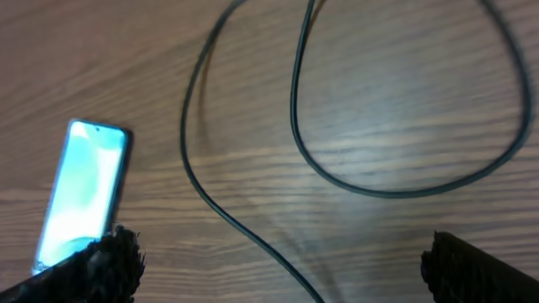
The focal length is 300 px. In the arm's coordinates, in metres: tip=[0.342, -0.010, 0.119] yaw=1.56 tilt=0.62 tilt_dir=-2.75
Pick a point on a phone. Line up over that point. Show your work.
Phone: pixel (79, 216)
Where the gripper would land: (336, 208)
Offset right in the picture: about -0.240 m
Offset up in the picture: about -0.016 m
Picture right, in the arm's axes = (cos(yaw), sin(yaw)) = (cos(1.56), sin(1.56)) = (0.011, 1.000)
Picture up, in the arm's axes = (-sin(yaw), cos(yaw)) = (-1.000, 0.011)
Move = offset right * picture right + offset up * picture up = -0.240 * (0.011, 1.000) + (-0.016) * (-1.000, 0.011) = (0.013, -0.240) m
Goal = tip + move = (0.342, -0.010) + (0.013, -0.240) = (0.355, -0.250) m
Distance to move = sqrt(0.013^2 + (-0.240)^2) = 0.240 m
Lined up before the move (within 0.02 m)? 0.240 >= 0.02, so no
